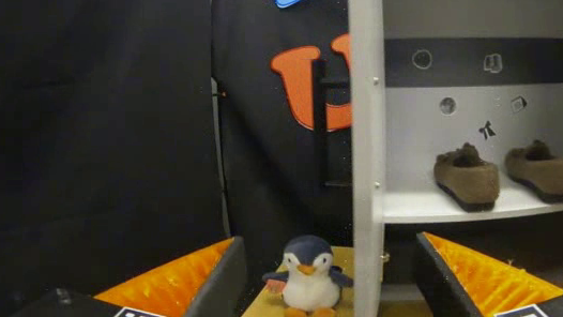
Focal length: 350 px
Q: how far is the penguin toy at [309, 278] from pixel [265, 109] in real life
In mm, please. Format: JSON
A: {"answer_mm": 623}
Q: how far is pixel [102, 17] from pixel [392, 144] in real life
In mm, please. Format: JSON
A: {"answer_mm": 765}
Q: how far is pixel [158, 57] from pixel [393, 47] in real life
In mm, please. Format: JSON
A: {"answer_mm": 625}
Q: how far is pixel [54, 164] from pixel [482, 13] in real life
In mm, please. Format: JSON
A: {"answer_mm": 1018}
Q: Looking at this photo, what's the depth of the penguin toy at [309, 278]? In mm, please. Format: JSON
A: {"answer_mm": 718}
